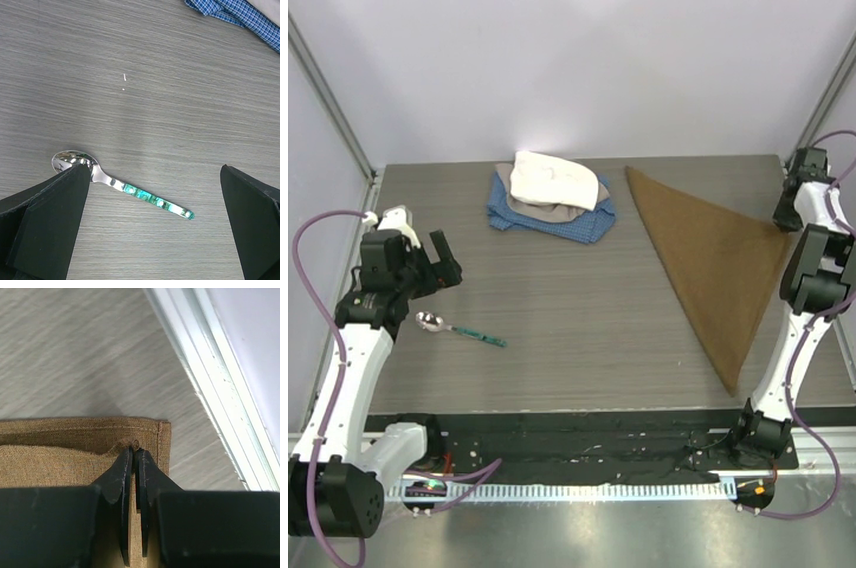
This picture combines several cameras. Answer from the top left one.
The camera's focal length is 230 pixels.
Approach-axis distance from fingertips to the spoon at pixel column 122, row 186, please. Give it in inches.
Still 2.9 in.
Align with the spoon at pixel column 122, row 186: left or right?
Going by the photo, left.
